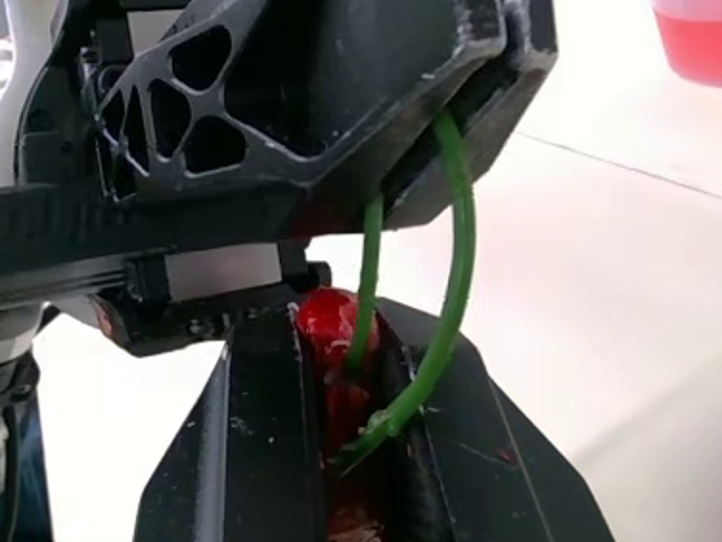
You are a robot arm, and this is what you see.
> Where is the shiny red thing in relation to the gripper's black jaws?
It is between the two dark parts of the lower jaw, below the upper jaw.
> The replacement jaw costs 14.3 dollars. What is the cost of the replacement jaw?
14.3 dollars.
> Give the 3D distance separating the spot at pixel (257, 121) and the spot at pixel (240, 334). Answer in centimetres. Format: JSON
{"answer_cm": 2.2}
> Range to the red cherry at (326, 336) in centimetres? Format: JSON
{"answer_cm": 7.6}
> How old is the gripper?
The photo can't tell me that.
> What is the direct line distance between the red cherry at (326, 336) and the spot at pixel (569, 161) in centimetres? Format: JSON
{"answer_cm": 42.8}
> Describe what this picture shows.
A close-up of a black robotic gripper with green stems and something wet and red at its jaws, above a pale surface.
